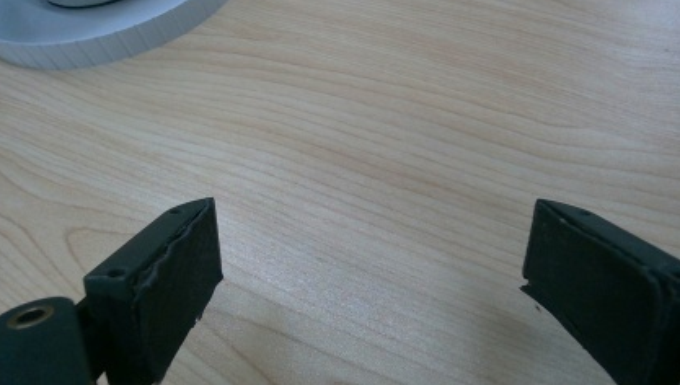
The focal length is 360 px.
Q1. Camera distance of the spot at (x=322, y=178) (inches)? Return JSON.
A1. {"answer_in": 5.5}

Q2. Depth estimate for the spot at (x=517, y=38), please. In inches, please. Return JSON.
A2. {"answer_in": 6.9}

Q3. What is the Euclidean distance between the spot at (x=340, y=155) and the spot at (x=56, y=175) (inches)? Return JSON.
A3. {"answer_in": 4.8}

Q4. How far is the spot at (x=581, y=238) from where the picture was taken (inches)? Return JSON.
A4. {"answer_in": 2.7}

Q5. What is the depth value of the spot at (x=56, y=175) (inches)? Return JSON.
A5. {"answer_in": 5.9}

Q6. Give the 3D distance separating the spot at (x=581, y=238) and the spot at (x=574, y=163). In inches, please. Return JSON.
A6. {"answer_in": 3.2}

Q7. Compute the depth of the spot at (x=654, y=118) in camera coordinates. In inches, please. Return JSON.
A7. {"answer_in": 5.7}

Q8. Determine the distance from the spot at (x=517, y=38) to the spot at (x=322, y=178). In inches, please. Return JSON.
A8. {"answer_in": 4.9}

